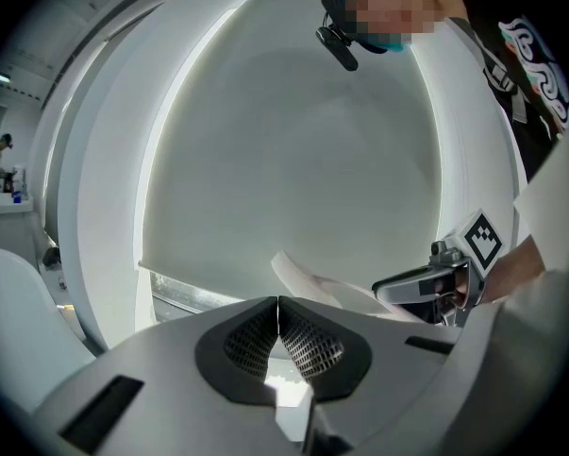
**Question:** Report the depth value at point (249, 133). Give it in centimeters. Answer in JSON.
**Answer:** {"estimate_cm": 26.3}

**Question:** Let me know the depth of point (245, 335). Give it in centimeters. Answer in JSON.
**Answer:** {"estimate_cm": 6.7}

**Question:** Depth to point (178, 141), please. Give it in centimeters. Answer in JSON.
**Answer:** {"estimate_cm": 26.1}

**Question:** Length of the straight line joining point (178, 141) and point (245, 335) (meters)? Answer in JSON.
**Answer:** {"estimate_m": 0.405}

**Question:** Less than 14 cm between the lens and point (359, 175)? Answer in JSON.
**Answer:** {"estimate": false}

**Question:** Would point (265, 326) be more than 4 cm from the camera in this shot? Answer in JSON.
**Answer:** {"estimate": true}

